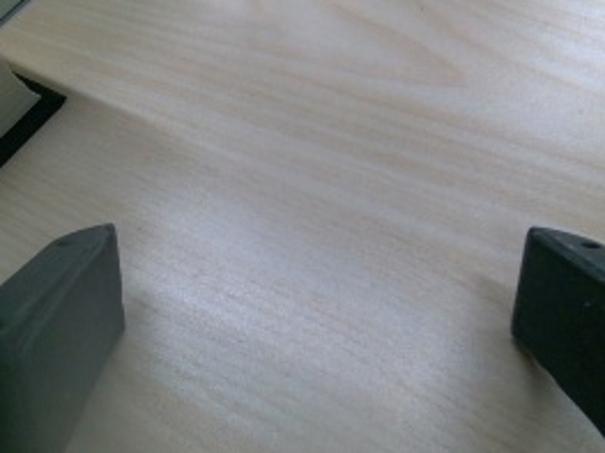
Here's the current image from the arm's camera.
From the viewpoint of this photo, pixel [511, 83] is 13.7 cm away.
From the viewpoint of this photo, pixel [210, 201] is 11.5 cm away.
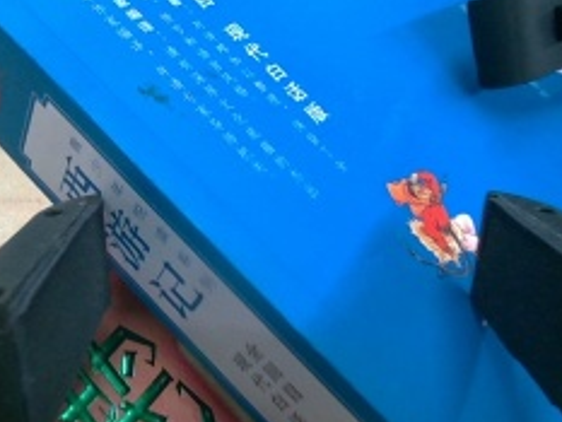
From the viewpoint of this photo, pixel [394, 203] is 9.8 cm away.
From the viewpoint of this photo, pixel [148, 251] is 8.5 cm away.
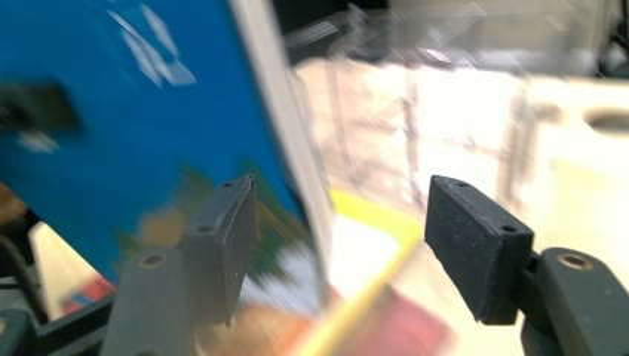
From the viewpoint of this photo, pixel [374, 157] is 39.0 cm away.
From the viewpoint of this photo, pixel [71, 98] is 14.6 cm away.
